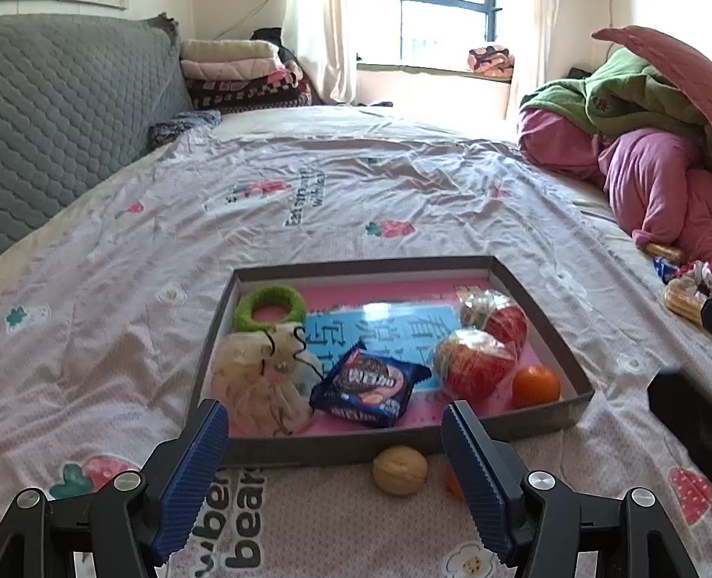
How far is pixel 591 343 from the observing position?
1.098 feet

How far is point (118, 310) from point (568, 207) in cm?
75.5

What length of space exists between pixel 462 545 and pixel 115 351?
343 millimetres

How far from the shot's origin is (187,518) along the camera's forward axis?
0.233ft

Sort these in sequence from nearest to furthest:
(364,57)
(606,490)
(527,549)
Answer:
(527,549) < (606,490) < (364,57)

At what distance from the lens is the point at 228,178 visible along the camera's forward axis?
0.715 meters

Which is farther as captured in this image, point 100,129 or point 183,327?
point 100,129

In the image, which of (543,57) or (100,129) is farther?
(543,57)

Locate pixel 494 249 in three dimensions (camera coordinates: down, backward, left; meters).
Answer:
(-0.057, -0.502, -0.196)

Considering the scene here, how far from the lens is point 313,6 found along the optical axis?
207.5 cm

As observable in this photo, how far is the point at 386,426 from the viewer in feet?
0.800

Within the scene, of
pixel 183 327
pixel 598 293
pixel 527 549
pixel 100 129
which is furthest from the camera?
pixel 100 129

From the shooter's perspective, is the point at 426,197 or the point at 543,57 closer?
the point at 426,197

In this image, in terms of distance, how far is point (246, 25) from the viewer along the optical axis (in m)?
2.133

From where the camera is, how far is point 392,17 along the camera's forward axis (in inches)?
110.18

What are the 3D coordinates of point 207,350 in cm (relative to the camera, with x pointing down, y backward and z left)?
(5.1, -29.5, 12.5)

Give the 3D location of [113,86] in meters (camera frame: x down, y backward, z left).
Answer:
(-0.688, -0.914, 0.790)

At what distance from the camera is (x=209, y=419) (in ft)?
0.324

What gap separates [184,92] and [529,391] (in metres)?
1.937

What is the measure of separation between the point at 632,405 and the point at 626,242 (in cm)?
44.4

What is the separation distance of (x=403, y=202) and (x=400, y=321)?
0.319 meters

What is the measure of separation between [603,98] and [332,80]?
82.12 inches

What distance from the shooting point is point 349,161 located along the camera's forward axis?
78.8 cm
